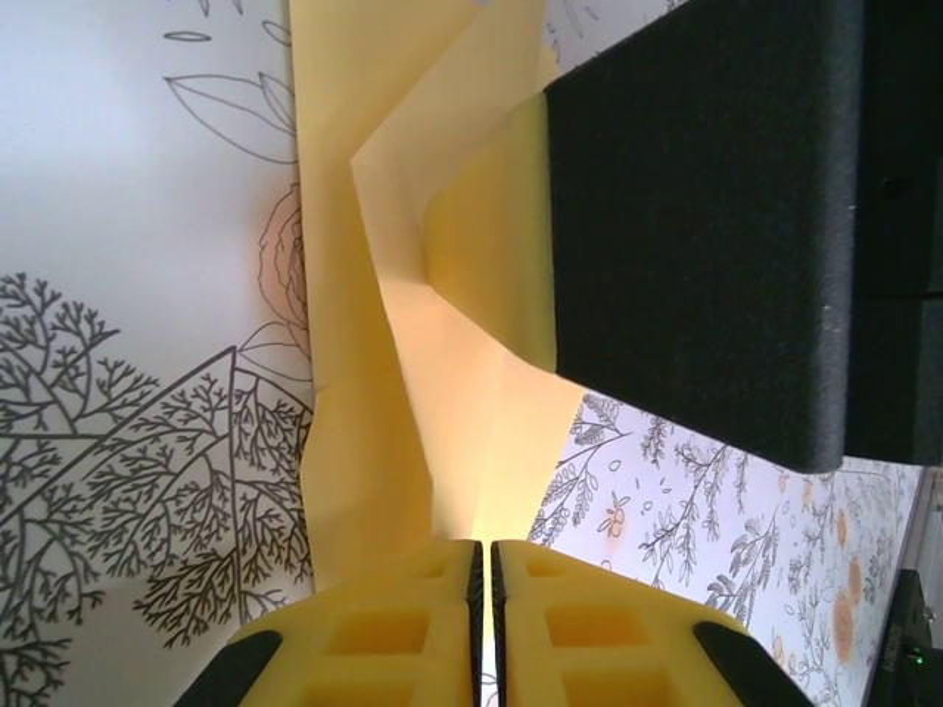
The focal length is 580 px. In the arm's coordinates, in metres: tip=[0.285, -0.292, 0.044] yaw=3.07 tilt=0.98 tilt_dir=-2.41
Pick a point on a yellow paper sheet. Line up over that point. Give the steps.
Yellow paper sheet: pixel (436, 438)
Going straight down, the gripper lands at: (384, 548)
Gap right in the picture ~ 0.009 m
Gap up in the picture ~ 0.022 m
Picture right, in the arm's axes = (cos(yaw), sin(yaw)) = (cos(3.07), sin(3.07)) = (-0.997, 0.072)
Picture up, in the arm's axes = (-sin(yaw), cos(yaw)) = (-0.072, -0.997)
Move = gap right * picture right + gap up * picture up = 0.009 * (-0.997, 0.072) + 0.022 * (-0.072, -0.997) = (-0.011, -0.021) m
New position = tip + move = (0.285, -0.292) + (-0.011, -0.021) = (0.274, -0.313) m
Distance to move = sqrt((-0.011)**2 + (-0.021)**2) = 0.024 m
Already lined up (within 0.02 m)? 0.024 >= 0.02, so no
